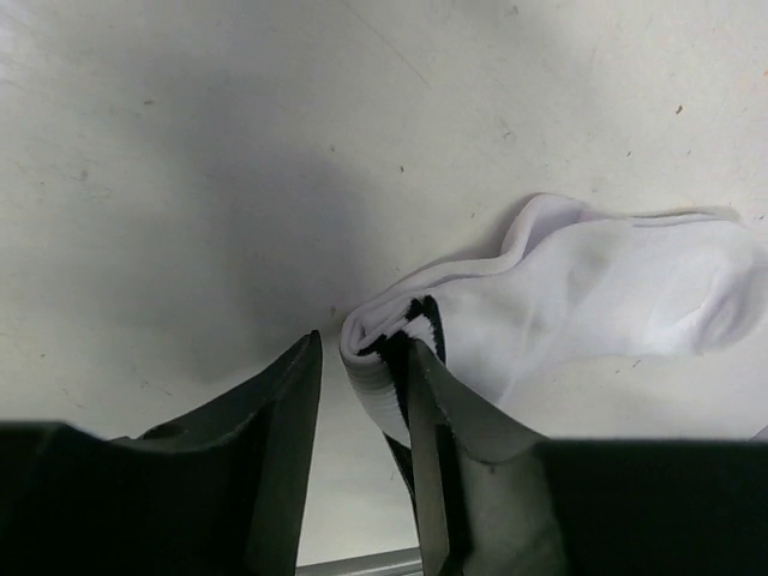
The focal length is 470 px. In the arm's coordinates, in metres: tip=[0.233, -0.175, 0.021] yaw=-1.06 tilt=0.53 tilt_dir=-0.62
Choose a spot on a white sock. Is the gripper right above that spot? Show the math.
White sock: pixel (582, 282)
Where the gripper would land: (348, 325)
Gap right in the picture ≈ 0.105 m
Gap up in the picture ≈ -0.014 m (measured in the arm's xy plane; from this camera angle, the point appears above the landing spot)
Picture right, in the arm's axes = (cos(yaw), sin(yaw)) = (cos(-1.06), sin(-1.06)) = (0.489, -0.872)
Picture up, in the arm's axes = (-sin(yaw), cos(yaw)) = (0.872, 0.489)
Move = gap right × picture right + gap up × picture up = 0.105 × (0.489, -0.872) + (-0.014) × (0.872, 0.489) = (0.039, -0.098) m
New position = tip + move = (0.233, -0.175) + (0.039, -0.098) = (0.272, -0.273) m
Length of the move = √(0.039² + (-0.098)²) = 0.105 m
Lined up (within 0.02 m)? 0.105 ≥ 0.02, so no
